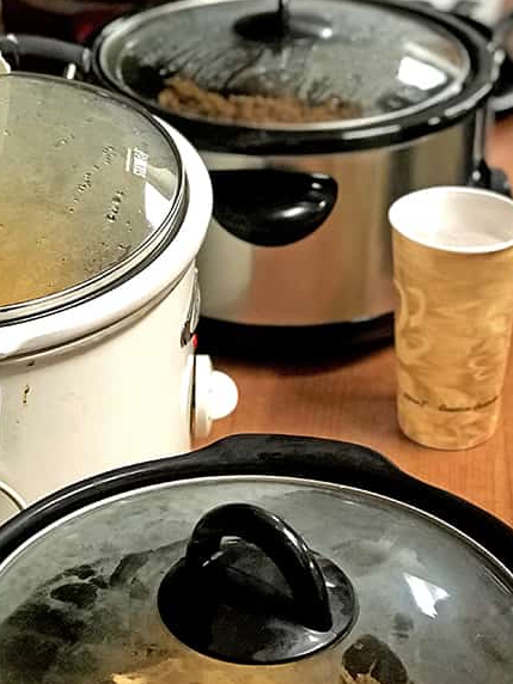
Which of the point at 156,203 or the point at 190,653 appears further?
the point at 156,203

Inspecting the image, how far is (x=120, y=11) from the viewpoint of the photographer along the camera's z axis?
1.18 meters

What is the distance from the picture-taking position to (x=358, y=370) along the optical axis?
3.50ft

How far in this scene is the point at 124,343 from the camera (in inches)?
30.2

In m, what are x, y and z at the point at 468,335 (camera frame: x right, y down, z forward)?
(0.14, 0.00, 0.93)

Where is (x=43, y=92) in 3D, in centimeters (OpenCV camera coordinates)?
(-13, -15, 87)

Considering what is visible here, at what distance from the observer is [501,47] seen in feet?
4.57

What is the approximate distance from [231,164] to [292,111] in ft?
0.23

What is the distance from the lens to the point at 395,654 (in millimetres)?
615

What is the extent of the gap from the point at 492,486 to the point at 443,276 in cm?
14

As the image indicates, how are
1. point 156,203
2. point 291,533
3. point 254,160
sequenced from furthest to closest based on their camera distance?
point 254,160 → point 156,203 → point 291,533

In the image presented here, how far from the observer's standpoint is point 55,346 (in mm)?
725

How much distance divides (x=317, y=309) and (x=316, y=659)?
1.46 feet

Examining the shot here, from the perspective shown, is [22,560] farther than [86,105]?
No

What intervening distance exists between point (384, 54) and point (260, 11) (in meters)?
0.11

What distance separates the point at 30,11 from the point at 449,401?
53 centimetres

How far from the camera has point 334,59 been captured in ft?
3.45

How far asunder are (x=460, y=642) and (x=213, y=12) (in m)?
0.64

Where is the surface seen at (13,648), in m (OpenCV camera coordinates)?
(-0.10, 0.13, 0.62)

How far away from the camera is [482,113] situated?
105 centimetres

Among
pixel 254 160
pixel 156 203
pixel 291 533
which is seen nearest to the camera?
pixel 291 533

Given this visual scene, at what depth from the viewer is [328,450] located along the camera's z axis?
713 mm
